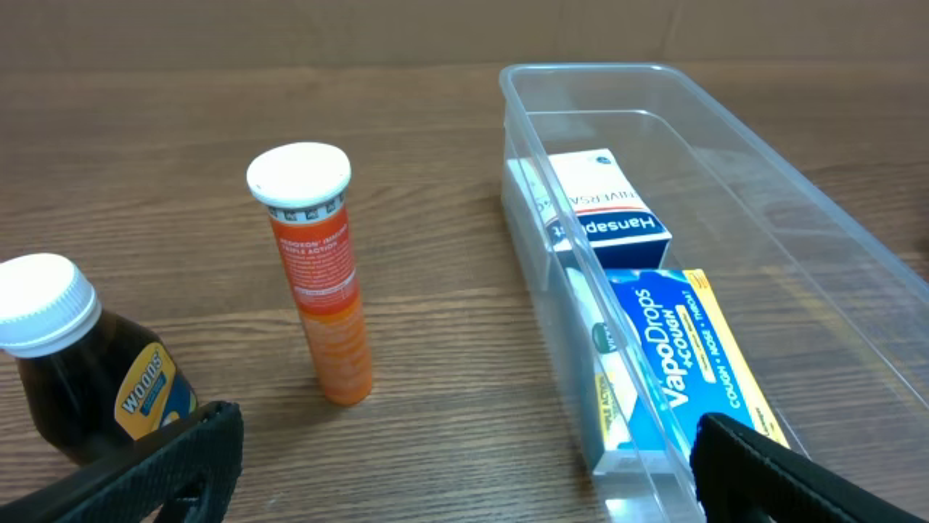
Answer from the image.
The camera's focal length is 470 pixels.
When the white cap seen at (50, 304) is dragged toward the photo's centre, which side of it trails, left or right?
Answer:
left
Which side of the gripper, right or left, faces away from the bottle seen at (105, 384) in the camera image?
Answer:
right
If someone looks at this photo as it is, which side, right or left, should they search for the container seen at (823, 299)?
Answer:
right
